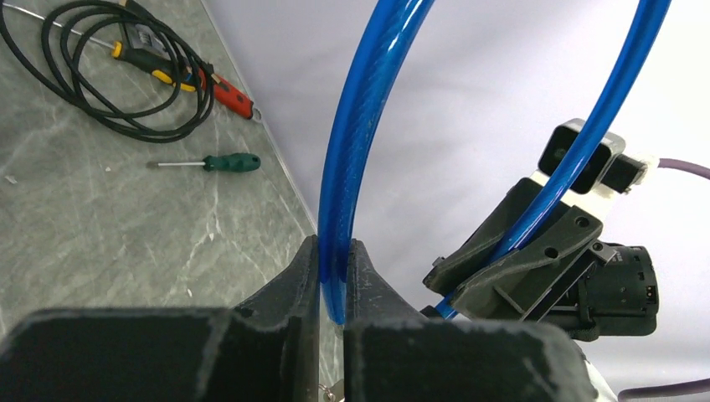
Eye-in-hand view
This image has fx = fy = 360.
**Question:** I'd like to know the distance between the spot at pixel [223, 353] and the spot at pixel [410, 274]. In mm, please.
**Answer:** 653

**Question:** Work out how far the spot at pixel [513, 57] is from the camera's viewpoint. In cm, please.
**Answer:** 48.3

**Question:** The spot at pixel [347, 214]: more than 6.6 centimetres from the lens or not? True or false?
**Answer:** true

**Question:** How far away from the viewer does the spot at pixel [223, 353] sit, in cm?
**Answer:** 4.0

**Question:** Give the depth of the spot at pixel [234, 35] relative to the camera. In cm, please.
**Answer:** 60.6

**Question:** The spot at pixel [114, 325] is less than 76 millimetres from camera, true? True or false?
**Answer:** true

